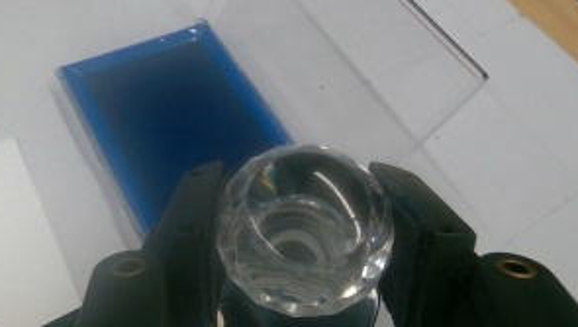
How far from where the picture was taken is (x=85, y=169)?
20.2 cm

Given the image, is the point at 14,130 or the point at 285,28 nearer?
the point at 14,130

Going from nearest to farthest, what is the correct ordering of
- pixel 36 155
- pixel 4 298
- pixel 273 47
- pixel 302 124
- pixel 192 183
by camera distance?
pixel 192 183, pixel 4 298, pixel 36 155, pixel 302 124, pixel 273 47

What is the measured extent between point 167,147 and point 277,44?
10.7 centimetres

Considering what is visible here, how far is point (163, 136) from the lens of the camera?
0.20m

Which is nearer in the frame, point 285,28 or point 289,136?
point 289,136

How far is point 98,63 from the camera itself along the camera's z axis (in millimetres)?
217

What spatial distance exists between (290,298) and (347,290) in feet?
0.04

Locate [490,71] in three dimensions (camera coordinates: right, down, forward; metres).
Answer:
(0.134, -0.061, 0.295)

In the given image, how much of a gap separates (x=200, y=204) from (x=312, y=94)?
0.586ft

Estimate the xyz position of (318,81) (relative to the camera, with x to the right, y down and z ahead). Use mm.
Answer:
(17, -49, 260)

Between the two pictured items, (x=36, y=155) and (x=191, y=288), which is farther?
(x=36, y=155)

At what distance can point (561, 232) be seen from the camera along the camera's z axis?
0.24m

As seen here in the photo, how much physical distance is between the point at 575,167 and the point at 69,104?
0.29m

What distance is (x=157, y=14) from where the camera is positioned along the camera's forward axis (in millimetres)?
264

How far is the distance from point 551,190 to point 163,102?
221 mm

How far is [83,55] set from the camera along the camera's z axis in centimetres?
23.7

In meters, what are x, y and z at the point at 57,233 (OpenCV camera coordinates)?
(-0.104, 0.032, 0.183)

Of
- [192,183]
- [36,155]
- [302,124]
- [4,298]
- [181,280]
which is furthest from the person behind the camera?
[302,124]

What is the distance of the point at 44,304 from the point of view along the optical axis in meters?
0.17

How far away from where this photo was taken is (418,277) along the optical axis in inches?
3.09

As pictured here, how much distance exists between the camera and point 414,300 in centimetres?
8.0

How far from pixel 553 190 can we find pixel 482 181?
4.3cm
